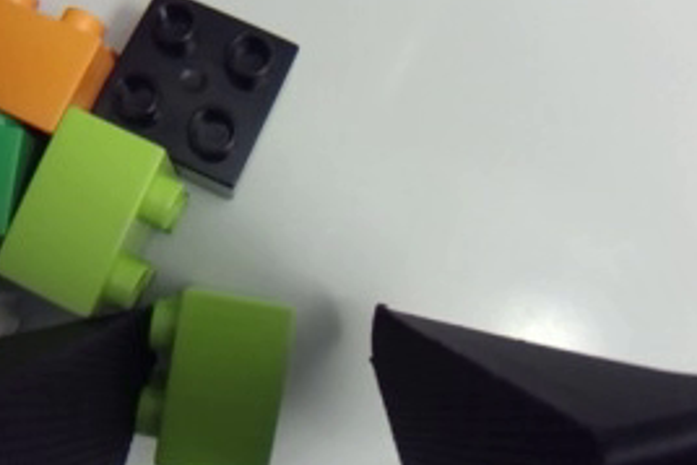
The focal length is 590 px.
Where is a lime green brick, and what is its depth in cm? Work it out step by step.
Location: (222, 385)
Edges: (161, 376), (282, 396)
Apparent span = √((282 − 161)² + (396 − 376)²) = 123 px
Real span ≈ 2.0 cm
Distance from the camera = focal length × real span ÷ apparent span = 590 × 2.0 ÷ 123 = 9.6 cm
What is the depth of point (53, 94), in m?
0.097
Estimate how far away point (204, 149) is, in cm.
10.5
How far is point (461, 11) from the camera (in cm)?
13.9
